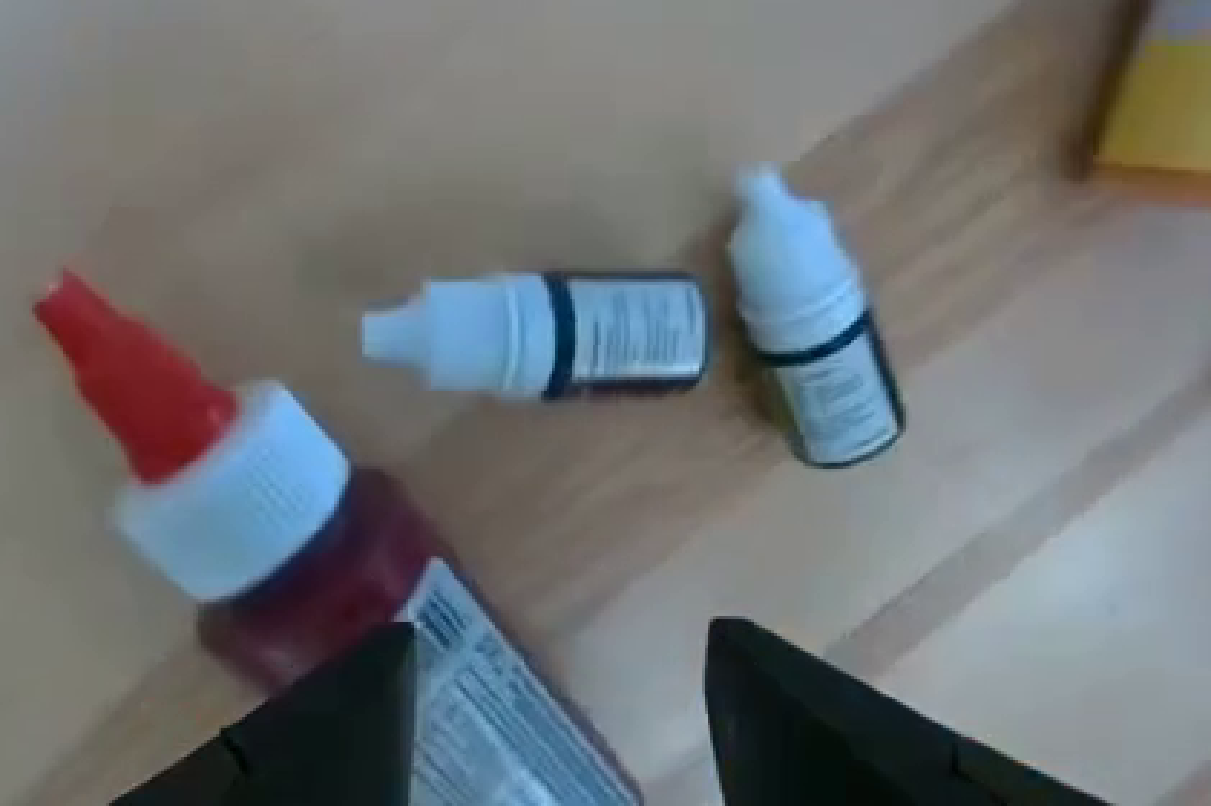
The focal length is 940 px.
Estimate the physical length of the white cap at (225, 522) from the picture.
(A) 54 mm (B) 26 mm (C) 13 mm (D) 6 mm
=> B
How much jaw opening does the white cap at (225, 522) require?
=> 16 mm
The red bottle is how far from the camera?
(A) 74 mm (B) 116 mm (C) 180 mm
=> B
